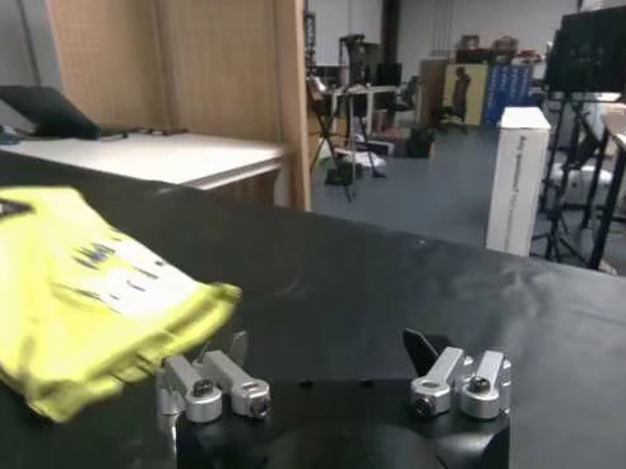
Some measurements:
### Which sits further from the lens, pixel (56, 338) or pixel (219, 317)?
pixel (219, 317)

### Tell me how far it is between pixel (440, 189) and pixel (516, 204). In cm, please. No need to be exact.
approximately 280 cm

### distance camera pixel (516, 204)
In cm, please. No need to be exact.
approximately 112 cm

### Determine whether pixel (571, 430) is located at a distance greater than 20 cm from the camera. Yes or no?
yes

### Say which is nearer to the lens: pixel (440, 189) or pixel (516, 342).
pixel (516, 342)

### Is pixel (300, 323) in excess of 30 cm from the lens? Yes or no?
yes

